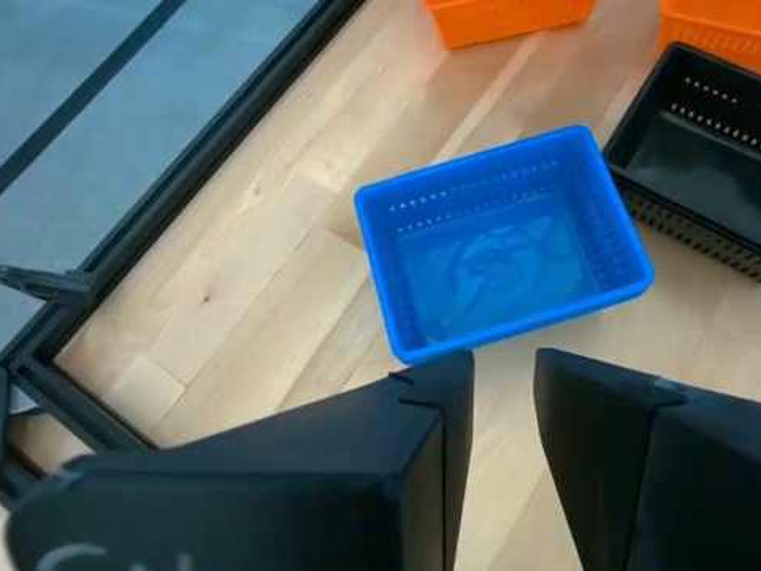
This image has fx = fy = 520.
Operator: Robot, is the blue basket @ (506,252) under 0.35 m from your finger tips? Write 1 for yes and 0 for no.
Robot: 1
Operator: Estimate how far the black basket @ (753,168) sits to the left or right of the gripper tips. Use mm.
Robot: right 215 mm
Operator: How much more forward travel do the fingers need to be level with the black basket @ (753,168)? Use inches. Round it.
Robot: 12 in
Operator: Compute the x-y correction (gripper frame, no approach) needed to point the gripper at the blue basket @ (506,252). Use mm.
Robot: right 25 mm, down 46 mm
